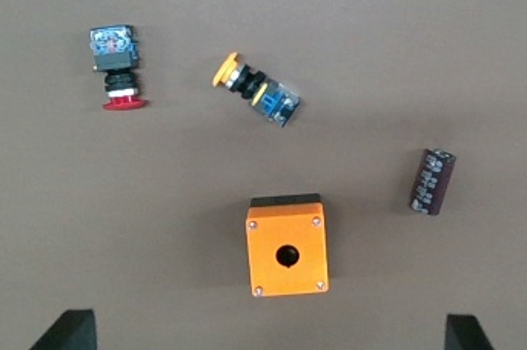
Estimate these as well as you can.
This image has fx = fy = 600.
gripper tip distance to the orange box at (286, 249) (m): 0.406
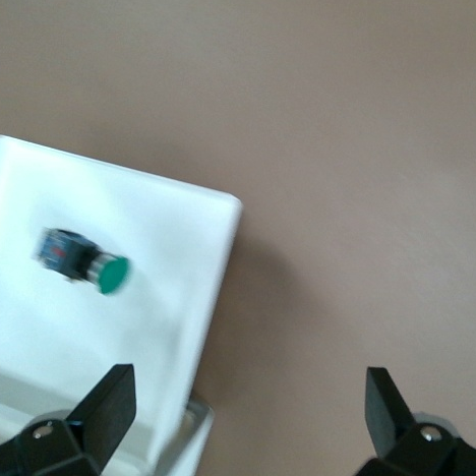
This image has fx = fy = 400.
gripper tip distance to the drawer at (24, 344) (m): 0.341
